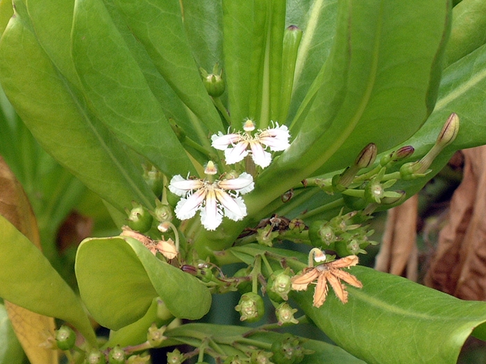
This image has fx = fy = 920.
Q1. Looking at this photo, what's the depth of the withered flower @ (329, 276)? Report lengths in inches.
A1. 10.4 inches.

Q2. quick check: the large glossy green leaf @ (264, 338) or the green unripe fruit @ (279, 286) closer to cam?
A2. The green unripe fruit.

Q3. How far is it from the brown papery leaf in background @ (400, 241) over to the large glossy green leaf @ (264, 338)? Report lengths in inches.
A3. 3.7 inches.

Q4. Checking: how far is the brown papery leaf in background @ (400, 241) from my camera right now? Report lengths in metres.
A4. 0.381 metres.

